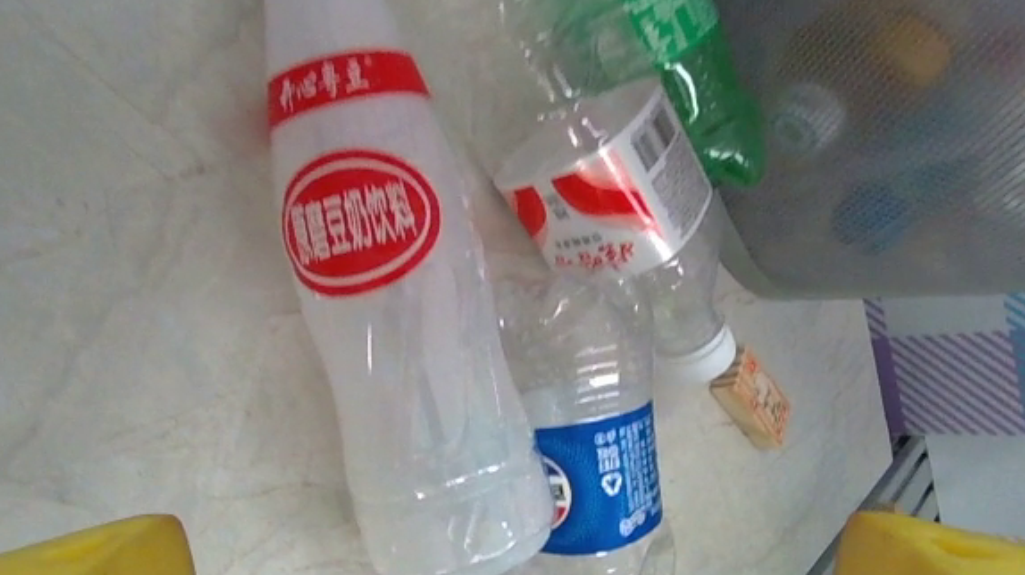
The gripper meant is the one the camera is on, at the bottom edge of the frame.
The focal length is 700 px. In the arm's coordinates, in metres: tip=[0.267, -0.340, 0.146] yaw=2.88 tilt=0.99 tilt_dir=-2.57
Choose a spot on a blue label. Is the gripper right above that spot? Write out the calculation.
Blue label: at (599, 463)
Where the gripper would land: (161, 499)
Offset right in the picture ≈ 0.107 m
Offset up in the picture ≈ 0.007 m
Picture right, in the arm's axes = (cos(yaw), sin(yaw)) = (cos(2.88), sin(2.88)) = (-0.966, 0.259)
Picture up, in the arm's axes = (-sin(yaw), cos(yaw)) = (-0.259, -0.966)
Move = offset right × picture right + offset up × picture up = 0.107 × (-0.966, 0.259) + 0.007 × (-0.259, -0.966) = (-0.105, 0.021) m
New position = tip + move = (0.267, -0.340) + (-0.105, 0.021) = (0.162, -0.319) m
Length of the move = √((-0.105)² + 0.021²) = 0.107 m
Lined up (within 0.02 m)? 0.107 ≥ 0.02, so no
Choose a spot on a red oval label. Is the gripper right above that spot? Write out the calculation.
Red oval label: at (361, 209)
Where the gripper would land: (161, 499)
Offset right in the picture ≈ 0.025 m
Offset up in the picture ≈ 0.071 m
Picture right, in the arm's axes = (cos(yaw), sin(yaw)) = (cos(2.88), sin(2.88)) = (-0.966, 0.259)
Picture up, in the arm's axes = (-sin(yaw), cos(yaw)) = (-0.259, -0.966)
Move = offset right × picture right + offset up × picture up = 0.025 × (-0.966, 0.259) + 0.071 × (-0.259, -0.966) = (-0.043, -0.062) m
New position = tip + move = (0.267, -0.340) + (-0.043, -0.062) = (0.224, -0.402) m
Length of the move = √((-0.043)² + (-0.062)²) = 0.075 m
Lined up (within 0.02 m)? 0.075 ≥ 0.02, so no
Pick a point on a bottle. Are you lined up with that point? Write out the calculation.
Bottle: at (381, 241)
Where the gripper would land: (161, 499)
Offset right in the picture ≈ 0.030 m
Offset up in the picture ≈ 0.063 m
Picture right, in the arm's axes = (cos(yaw), sin(yaw)) = (cos(2.88), sin(2.88)) = (-0.966, 0.259)
Picture up, in the arm's axes = (-sin(yaw), cos(yaw)) = (-0.259, -0.966)
Move = offset right × picture right + offset up × picture up = 0.030 × (-0.966, 0.259) + 0.063 × (-0.259, -0.966) = (-0.045, -0.053) m
New position = tip + move = (0.267, -0.340) + (-0.045, -0.053) = (0.222, -0.393) m
Length of the move = √((-0.045)² + (-0.053)²) = 0.070 m
Lined up (within 0.02 m)? 0.070 ≥ 0.02, so no
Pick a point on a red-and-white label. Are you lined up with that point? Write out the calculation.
Red-and-white label: at (325, 81)
Where the gripper would land: (161, 499)
Offset right in the picture ≈ 0.016 m
Offset up in the picture ≈ 0.106 m
Picture right, in the arm's axes = (cos(yaw), sin(yaw)) = (cos(2.88), sin(2.88)) = (-0.966, 0.259)
Picture up, in the arm's axes = (-sin(yaw), cos(yaw)) = (-0.259, -0.966)
Move = offset right × picture right + offset up × picture up = 0.016 × (-0.966, 0.259) + 0.106 × (-0.259, -0.966) = (-0.043, -0.098) m
New position = tip + move = (0.267, -0.340) + (-0.043, -0.098) = (0.224, -0.438) m
Length of the move = √((-0.043)² + (-0.098)²) = 0.107 m
Lined up (within 0.02 m)? 0.107 ≥ 0.02, so no
